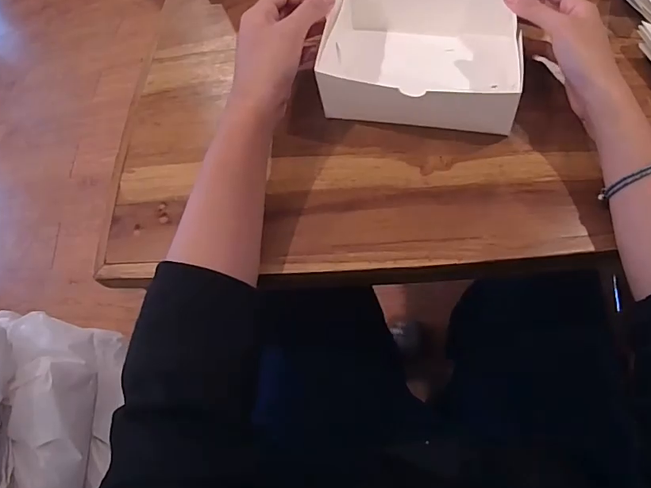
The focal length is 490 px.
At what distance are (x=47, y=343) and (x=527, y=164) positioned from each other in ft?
1.659

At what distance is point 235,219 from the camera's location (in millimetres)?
346

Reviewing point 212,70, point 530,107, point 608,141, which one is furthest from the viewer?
point 212,70

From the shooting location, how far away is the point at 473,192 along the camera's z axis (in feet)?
1.242

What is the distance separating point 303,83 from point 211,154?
0.137 meters

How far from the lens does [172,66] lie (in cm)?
48.4

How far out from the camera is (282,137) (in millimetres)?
433

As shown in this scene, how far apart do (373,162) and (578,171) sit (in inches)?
6.91

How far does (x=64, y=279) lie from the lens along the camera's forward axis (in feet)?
4.219

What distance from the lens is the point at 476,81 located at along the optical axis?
41.7 cm

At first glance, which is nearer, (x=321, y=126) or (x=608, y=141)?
(x=608, y=141)

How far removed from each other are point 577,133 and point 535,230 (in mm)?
109

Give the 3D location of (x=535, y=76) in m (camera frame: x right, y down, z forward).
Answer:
(0.200, -0.162, 0.418)

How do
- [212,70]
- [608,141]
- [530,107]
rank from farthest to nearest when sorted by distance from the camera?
[212,70] > [530,107] > [608,141]

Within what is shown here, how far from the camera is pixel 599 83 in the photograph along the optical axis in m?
0.314

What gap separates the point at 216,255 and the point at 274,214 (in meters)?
0.077

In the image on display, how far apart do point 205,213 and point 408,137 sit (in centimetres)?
18.4

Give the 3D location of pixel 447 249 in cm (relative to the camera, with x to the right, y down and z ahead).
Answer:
(9.4, 0.5, 36.7)

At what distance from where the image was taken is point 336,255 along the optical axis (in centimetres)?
37.9

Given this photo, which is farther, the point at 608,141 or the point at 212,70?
the point at 212,70

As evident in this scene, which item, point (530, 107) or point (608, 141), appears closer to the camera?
point (608, 141)

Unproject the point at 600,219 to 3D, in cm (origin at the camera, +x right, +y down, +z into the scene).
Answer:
(21.8, -1.7, 34.6)

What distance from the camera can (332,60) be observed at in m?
0.447
